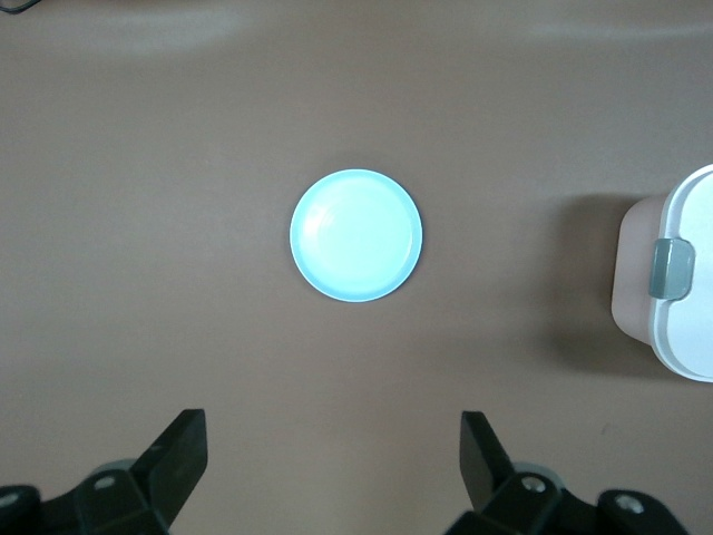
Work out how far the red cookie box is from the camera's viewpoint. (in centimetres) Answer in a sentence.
I don't see the red cookie box anywhere in the frame.

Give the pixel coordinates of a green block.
I can't answer that: there isn't a green block in the photo.

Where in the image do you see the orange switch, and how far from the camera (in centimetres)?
I can't spot any orange switch.

